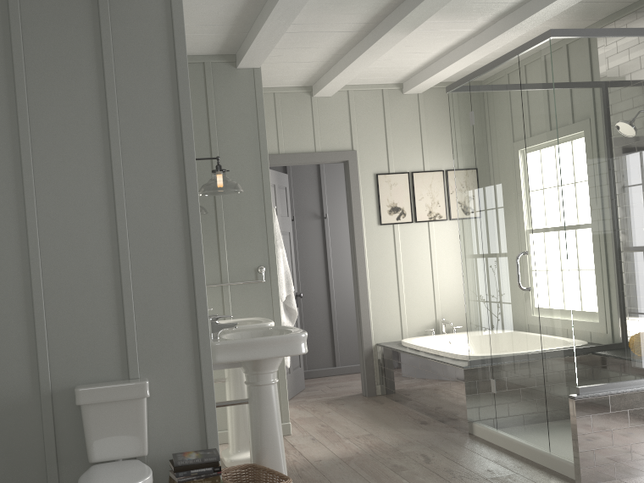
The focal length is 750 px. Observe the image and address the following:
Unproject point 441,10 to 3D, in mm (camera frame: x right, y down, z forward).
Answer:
(755, -1469, 4876)

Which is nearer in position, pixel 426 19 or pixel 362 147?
pixel 426 19

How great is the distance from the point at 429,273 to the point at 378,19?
8.81 feet

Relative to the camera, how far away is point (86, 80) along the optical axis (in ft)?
11.3

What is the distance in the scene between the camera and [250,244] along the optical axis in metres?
5.41

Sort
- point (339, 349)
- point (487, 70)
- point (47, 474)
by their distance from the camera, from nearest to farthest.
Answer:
point (47, 474), point (487, 70), point (339, 349)

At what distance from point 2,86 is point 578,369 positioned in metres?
3.16

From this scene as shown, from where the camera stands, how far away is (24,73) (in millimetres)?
3349

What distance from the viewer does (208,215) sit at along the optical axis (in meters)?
5.33

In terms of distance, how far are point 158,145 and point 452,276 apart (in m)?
4.03

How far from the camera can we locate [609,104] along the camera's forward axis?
409 cm

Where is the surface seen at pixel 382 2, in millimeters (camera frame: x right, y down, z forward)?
(363, -1441, 4589)

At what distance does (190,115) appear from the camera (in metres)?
3.55

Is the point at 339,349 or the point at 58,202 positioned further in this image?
the point at 339,349

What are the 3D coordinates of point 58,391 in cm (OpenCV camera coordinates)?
(-121, 69, 334)

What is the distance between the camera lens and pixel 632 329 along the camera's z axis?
4.08 m

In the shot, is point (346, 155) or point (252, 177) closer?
point (252, 177)

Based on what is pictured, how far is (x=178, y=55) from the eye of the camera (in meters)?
3.55

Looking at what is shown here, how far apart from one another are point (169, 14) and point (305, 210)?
4490mm

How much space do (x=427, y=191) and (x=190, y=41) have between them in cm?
279

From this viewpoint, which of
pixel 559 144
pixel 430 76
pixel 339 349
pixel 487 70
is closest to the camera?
pixel 559 144

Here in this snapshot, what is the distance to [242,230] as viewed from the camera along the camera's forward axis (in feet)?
17.7

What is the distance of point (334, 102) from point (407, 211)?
117cm
